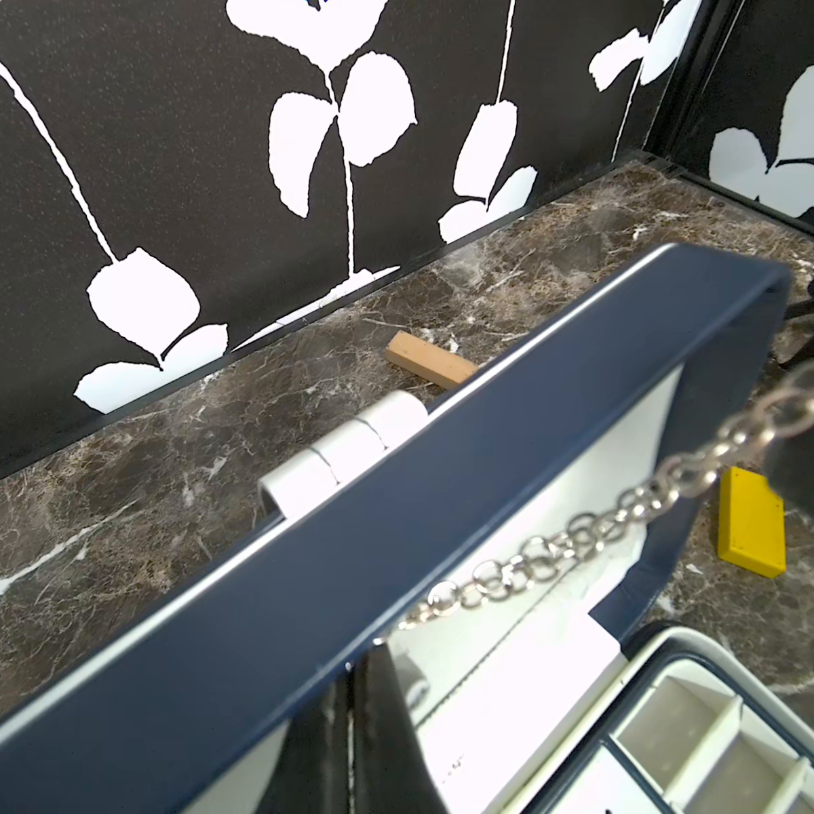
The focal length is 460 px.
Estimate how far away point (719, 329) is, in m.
0.105
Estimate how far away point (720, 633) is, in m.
0.261
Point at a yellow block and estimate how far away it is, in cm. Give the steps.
Pixel: (749, 544)
Opposite edges: (719, 522), (783, 522)
Apparent span = 783 - 719 = 64 px
Physical span ≈ 3.7 cm
Depth = focal length * physical span / apparent span = 460 * 3.7 / 64 = 26.6 cm
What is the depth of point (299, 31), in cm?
30.2
